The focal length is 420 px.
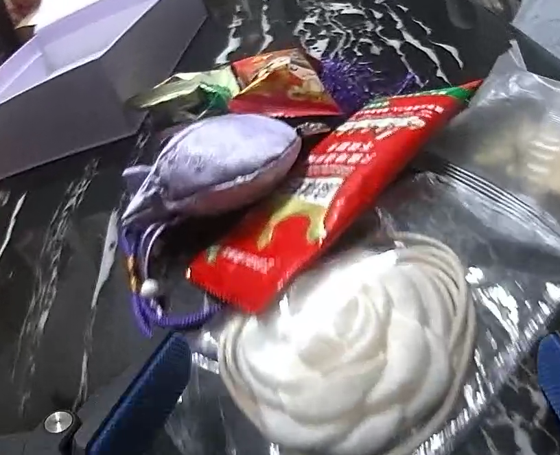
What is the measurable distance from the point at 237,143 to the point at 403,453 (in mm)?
113

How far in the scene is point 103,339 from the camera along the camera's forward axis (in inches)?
6.14

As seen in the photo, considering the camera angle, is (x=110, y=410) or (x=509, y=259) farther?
(x=509, y=259)

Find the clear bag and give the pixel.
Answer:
(442, 287)

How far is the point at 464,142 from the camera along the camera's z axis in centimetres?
14.8

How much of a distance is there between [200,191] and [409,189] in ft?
0.25

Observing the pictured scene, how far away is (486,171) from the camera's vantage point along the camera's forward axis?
5.52 inches

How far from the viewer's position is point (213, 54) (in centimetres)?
32.1

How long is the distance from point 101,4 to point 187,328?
40.6 cm

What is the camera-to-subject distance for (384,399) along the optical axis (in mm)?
96

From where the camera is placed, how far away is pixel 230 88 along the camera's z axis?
23.8 cm

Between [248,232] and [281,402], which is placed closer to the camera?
[281,402]

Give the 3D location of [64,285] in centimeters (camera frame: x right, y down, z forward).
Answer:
(-10.5, 2.8, 18.4)

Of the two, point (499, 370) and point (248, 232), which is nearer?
point (499, 370)

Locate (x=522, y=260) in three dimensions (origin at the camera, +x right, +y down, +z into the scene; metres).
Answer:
(0.080, 0.012, 0.125)

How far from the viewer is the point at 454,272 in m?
0.12

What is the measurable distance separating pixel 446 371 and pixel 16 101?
0.29 m

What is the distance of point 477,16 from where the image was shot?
0.26 meters
